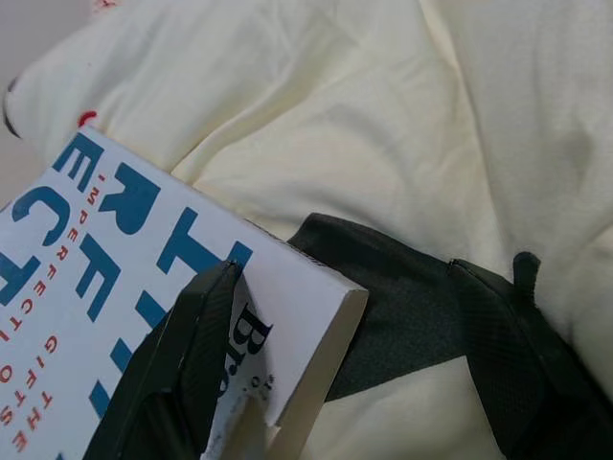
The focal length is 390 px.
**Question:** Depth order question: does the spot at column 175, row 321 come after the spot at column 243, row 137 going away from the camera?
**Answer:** No

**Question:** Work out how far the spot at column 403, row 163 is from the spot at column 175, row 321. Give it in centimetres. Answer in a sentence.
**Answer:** The actual distance between the spot at column 403, row 163 and the spot at column 175, row 321 is close to 7.8 cm.

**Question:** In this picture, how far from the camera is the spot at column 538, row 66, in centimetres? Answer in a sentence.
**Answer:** The camera is separated from the spot at column 538, row 66 by 8.3 cm.

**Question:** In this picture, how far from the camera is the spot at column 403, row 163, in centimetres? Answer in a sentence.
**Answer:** Seen from the camera, the spot at column 403, row 163 lies at a depth of 11.7 cm.

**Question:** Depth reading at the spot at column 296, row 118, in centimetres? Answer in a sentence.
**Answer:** Along the camera's viewing axis, the spot at column 296, row 118 is 14.5 cm out.

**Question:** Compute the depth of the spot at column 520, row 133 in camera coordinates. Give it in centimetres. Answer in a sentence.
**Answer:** The spot at column 520, row 133 sits 8.7 cm from the camera.

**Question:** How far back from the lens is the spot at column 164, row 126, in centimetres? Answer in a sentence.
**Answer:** The z-distance from the camera to the spot at column 164, row 126 is 17.1 cm.

